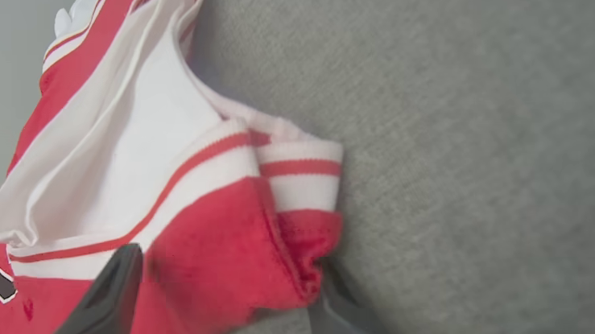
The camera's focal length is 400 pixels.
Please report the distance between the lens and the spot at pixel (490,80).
7.5 centimetres

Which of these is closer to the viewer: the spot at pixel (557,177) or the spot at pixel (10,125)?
the spot at pixel (557,177)

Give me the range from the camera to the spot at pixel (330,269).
8.6 centimetres

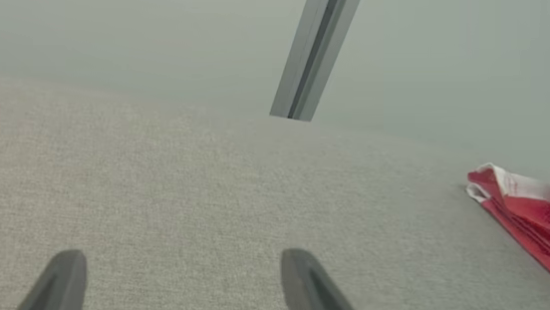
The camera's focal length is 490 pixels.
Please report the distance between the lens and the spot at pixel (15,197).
22.4 centimetres

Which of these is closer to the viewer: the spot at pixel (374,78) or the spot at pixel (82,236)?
the spot at pixel (82,236)

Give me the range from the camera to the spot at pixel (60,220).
21.9 centimetres

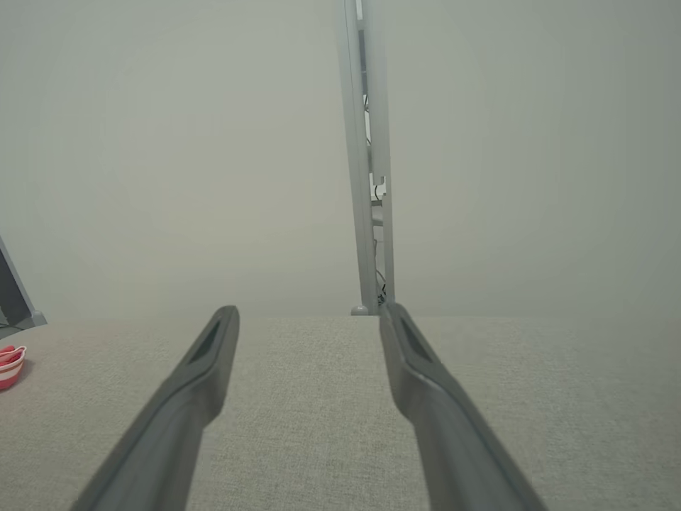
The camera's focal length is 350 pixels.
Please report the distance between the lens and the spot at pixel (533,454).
22.4 centimetres

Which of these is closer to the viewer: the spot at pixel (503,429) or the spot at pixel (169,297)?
the spot at pixel (503,429)

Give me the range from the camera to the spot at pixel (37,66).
57.5 centimetres

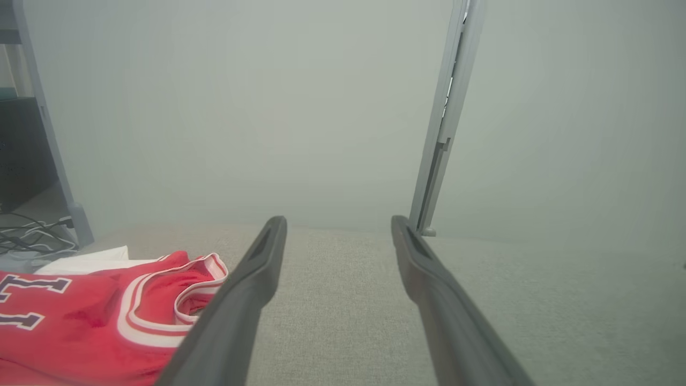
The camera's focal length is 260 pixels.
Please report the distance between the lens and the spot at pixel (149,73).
52.3 centimetres

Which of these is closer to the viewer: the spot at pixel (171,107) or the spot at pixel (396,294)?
the spot at pixel (396,294)

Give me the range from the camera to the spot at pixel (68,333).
17.4 centimetres

